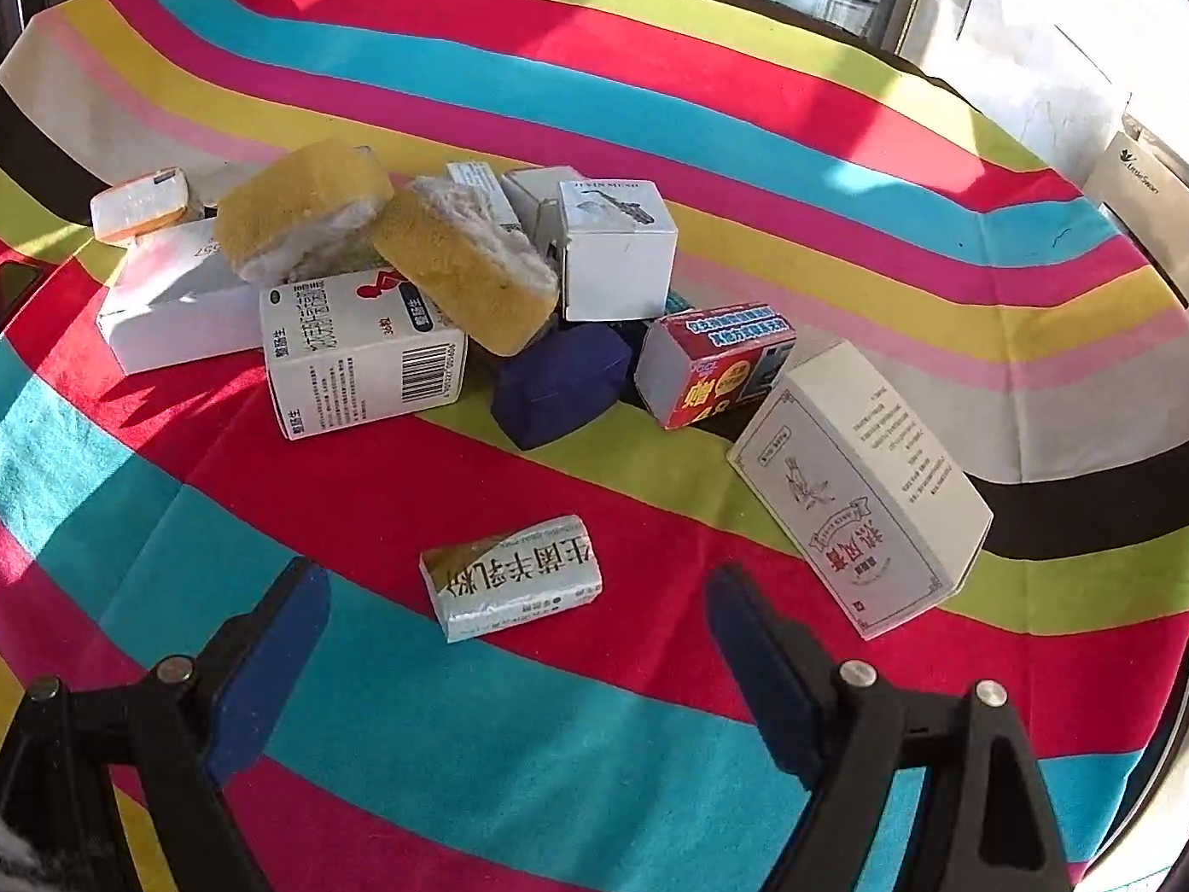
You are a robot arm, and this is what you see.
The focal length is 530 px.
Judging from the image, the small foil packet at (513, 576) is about 1.8 inches long.
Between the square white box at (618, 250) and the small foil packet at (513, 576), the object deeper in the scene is the square white box.
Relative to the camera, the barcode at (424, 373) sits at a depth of 7.0 inches.
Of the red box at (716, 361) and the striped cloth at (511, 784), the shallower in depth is the striped cloth.
